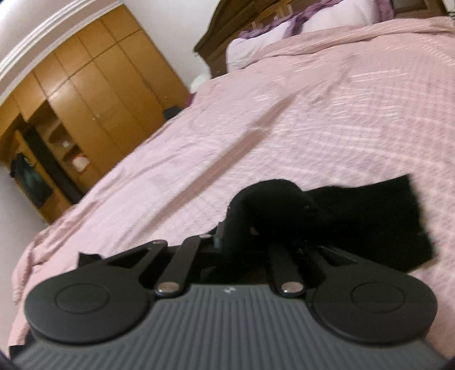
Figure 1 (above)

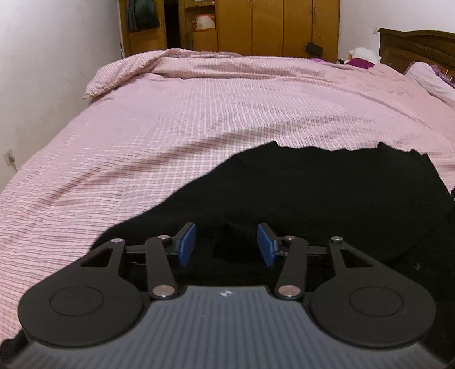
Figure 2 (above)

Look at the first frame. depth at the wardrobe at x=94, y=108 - 2.2 m
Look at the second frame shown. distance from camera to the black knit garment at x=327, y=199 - 0.3 m
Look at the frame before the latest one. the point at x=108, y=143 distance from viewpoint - 2.4 m
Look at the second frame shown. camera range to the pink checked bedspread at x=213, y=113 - 0.5 m
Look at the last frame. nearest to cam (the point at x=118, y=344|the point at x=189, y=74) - the point at x=118, y=344
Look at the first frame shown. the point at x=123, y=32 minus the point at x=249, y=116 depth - 1.7 m
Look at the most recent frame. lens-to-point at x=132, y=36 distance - 2.4 m
